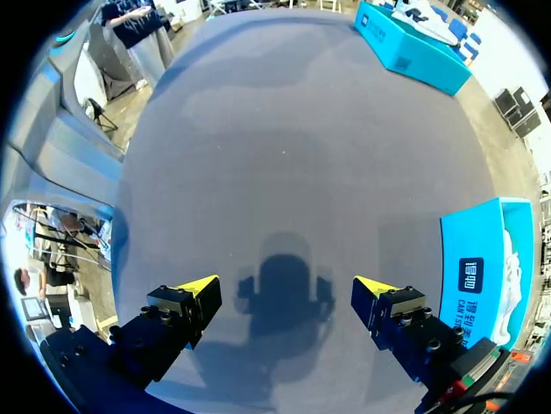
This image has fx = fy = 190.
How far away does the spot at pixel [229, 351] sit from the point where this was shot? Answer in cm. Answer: Approximately 21 centimeters.
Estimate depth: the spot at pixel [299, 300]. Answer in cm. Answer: Approximately 23 centimeters.
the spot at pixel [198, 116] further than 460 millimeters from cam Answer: No.
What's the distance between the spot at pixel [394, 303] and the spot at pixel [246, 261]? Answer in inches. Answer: Approximately 8 inches.
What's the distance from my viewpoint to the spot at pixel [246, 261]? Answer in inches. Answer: Approximately 10 inches.
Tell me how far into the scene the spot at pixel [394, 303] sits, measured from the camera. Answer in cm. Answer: Approximately 6 centimeters.
